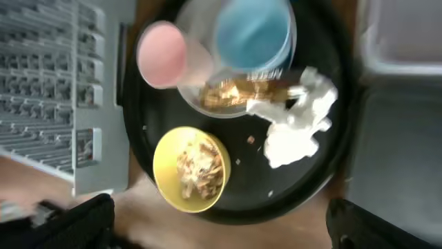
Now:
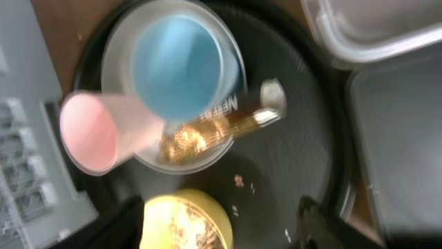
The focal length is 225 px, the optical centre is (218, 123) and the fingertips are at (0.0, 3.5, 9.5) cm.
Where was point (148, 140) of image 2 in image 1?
[193, 82]
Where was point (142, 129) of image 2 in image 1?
[198, 70]
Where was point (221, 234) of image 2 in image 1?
[224, 171]
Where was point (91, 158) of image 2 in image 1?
[151, 75]
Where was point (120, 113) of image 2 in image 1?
[192, 50]
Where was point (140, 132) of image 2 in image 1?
[196, 71]
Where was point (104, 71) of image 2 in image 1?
[184, 13]
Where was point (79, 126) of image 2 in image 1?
[157, 47]
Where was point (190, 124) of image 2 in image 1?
[234, 81]
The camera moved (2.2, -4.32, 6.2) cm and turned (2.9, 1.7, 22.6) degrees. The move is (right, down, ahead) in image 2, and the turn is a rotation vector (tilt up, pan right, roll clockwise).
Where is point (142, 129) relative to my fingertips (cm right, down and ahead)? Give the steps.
Match in image 1: (198, 70)
Lens distortion: small
With the camera's turn undone = (198, 70) rotated by (-2.9, -1.7, -22.6) degrees = (175, 94)
Parallax in y = 94 − 129 = -35 px
Pixels from centre = 94 − 123 = -29 px
Depth = (focal length × move down − pixels from centre × move ahead) / parallax = (225 × (-4.32) − (-29) × 6.2) / (-35) = (-972 − (-179.8)) / (-35) = -792.2 / (-35) = 22.6 cm
Right of the camera = (x − centre x) × depth / focal length = (142 − 218) × 22.6 / 225 = -7.6 cm
Down from the camera = (y − centre y) × depth / focal length = (129 − 123) × 22.6 / 225 = 0.6 cm
Offset = (right, down, depth) − fingertips = (-7.6, 0.6, 22.6) − (0.0, 3.5, 9.5) = (-7.6, -2.9, 13.1) cm
Would the fingertips close on that exact spot? no
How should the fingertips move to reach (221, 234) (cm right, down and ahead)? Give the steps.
Match in image 1: (224, 171)
Lens distortion: small
With the camera's turn undone = (224, 171) rotated by (-2.9, -1.7, -22.6) degrees = (238, 178)
Parallax in y = 178 − 234 = -56 px
Pixels from centre = 178 − 123 = 55 px
Depth = (focal length × move down − pixels from centre × move ahead) / parallax = (225 × (-4.32) − 55 × 6.2) / (-56) = (-972 − 341) / (-56) = -1313 / (-56) = 23.4 cm
Right of the camera = (x − centre x) × depth / focal length = (221 − 218) × 23.4 / 225 = 0.3 cm
Down from the camera = (y − centre y) × depth / focal length = (234 − 123) × 23.4 / 225 = 11.5 cm
Offset = (right, down, depth) − fingertips = (0.3, 11.5, 23.4) − (0.0, 3.5, 9.5) = (0.3, 8.0, 13.9) cm
Would the fingertips close on that exact spot? no
